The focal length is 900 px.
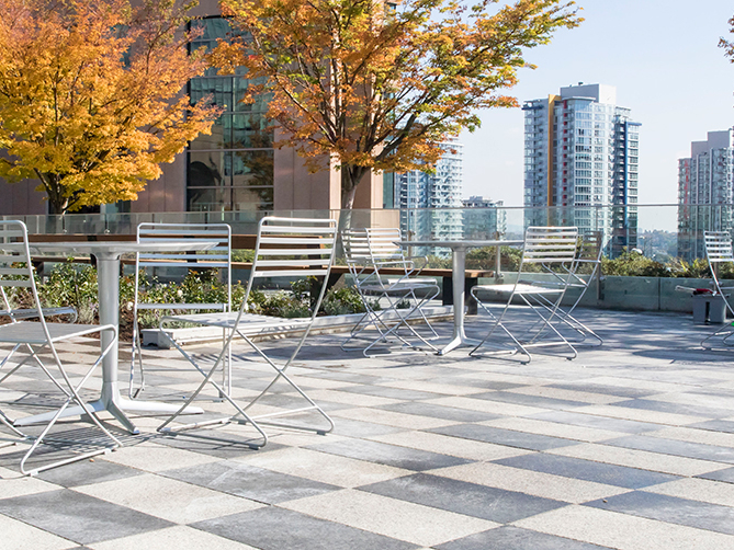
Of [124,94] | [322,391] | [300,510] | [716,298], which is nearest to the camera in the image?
[300,510]

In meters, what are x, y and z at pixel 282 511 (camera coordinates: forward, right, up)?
(3.28, -0.31, -0.86)

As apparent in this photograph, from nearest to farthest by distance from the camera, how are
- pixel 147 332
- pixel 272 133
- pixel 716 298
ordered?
pixel 147 332
pixel 716 298
pixel 272 133

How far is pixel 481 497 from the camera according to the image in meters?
3.49

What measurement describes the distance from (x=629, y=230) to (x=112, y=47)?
43.2 ft

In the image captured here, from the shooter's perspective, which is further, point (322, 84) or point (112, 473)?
point (322, 84)

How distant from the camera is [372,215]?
1548 cm

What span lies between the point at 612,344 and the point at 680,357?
108cm

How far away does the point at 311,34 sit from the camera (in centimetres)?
1502

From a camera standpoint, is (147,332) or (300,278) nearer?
(147,332)

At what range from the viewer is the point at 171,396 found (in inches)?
224

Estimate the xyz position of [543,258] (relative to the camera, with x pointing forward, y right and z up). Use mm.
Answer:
(8117, 1576, 152)

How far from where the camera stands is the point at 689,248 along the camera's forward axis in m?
13.4

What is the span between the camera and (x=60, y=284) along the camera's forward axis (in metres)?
10.8

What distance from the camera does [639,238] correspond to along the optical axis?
13727 millimetres

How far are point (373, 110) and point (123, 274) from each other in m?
6.46

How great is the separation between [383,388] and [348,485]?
2.56 metres

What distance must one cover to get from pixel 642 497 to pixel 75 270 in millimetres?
9413

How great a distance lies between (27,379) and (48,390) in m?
0.52

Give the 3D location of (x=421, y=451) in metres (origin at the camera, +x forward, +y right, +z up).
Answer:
(4.26, 0.26, -0.83)

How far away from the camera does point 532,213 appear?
14429 mm

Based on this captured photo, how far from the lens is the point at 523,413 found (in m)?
5.27

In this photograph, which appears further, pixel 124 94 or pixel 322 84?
pixel 124 94
